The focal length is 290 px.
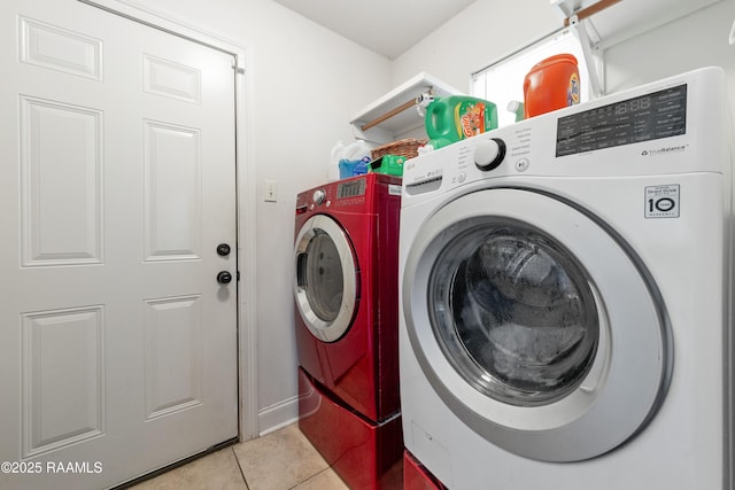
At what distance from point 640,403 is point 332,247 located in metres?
0.99

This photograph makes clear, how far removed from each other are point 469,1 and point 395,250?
1.44 meters

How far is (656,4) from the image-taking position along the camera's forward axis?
3.07 ft

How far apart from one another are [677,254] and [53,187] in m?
1.64

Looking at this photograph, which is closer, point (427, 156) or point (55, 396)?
point (427, 156)

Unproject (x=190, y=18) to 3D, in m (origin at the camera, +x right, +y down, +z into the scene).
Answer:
(-0.77, -0.98, 1.27)

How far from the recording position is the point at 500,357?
2.27ft

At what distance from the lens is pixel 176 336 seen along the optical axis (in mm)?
1234

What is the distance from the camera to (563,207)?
48 centimetres

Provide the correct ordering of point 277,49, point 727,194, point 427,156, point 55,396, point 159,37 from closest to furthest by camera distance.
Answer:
1. point 727,194
2. point 427,156
3. point 55,396
4. point 159,37
5. point 277,49

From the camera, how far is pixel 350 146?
159cm

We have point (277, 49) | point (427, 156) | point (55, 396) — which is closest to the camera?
point (427, 156)

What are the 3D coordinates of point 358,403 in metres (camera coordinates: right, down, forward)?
(-0.03, 0.55, 1.02)

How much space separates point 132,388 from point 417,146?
1538 mm

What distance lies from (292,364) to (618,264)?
4.80ft

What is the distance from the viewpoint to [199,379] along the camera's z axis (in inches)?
50.7

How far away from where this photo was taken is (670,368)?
406 mm

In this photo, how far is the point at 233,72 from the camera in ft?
4.52

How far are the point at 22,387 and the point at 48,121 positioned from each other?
2.96 feet

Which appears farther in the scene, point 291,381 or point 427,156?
point 291,381

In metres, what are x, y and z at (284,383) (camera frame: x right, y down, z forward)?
(-0.43, 0.71, 1.50)

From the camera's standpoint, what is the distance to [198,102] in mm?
1287

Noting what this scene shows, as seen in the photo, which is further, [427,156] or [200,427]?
[200,427]
